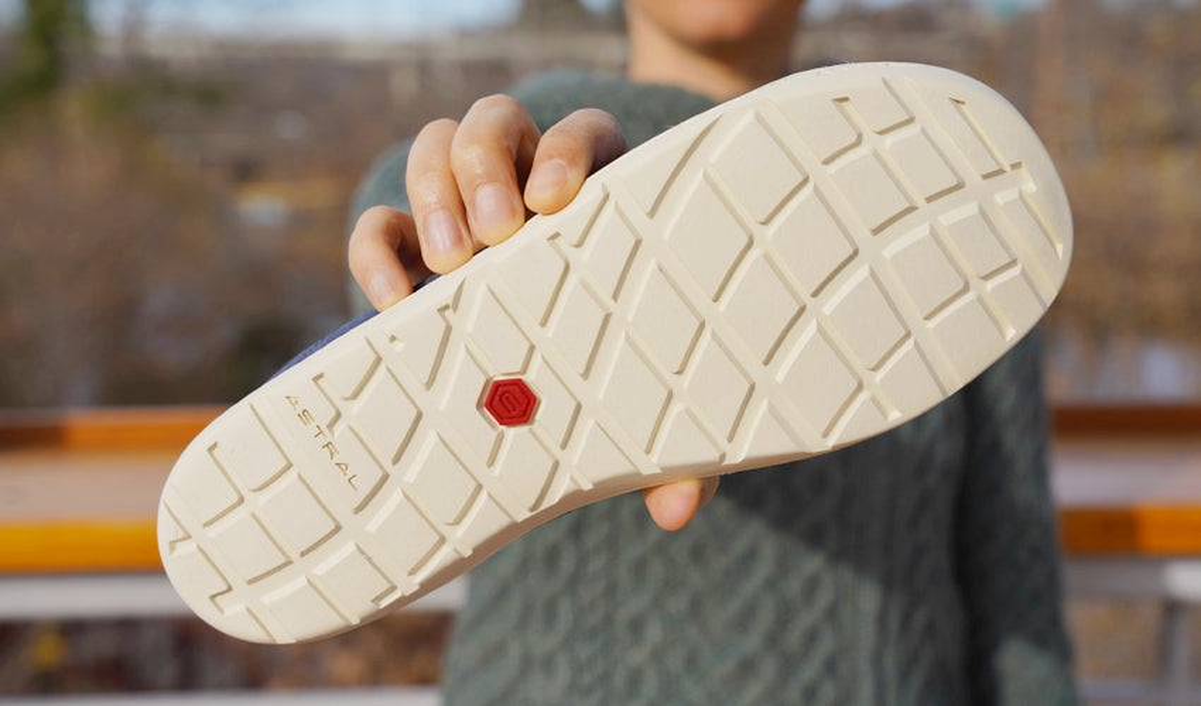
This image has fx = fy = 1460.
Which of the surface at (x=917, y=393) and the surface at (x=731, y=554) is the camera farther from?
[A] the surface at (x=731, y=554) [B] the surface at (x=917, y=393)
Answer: [A] the surface at (x=731, y=554)
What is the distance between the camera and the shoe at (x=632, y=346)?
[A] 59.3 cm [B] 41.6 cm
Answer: [B] 41.6 cm
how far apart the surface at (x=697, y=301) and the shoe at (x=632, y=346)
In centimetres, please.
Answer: 2.3 cm.
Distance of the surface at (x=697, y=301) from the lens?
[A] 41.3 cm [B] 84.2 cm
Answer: [A] 41.3 cm
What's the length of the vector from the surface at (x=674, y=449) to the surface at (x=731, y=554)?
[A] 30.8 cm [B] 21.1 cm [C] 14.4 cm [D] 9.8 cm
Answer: [D] 9.8 cm
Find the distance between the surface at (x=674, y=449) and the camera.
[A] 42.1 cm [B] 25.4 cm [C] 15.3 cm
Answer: [A] 42.1 cm
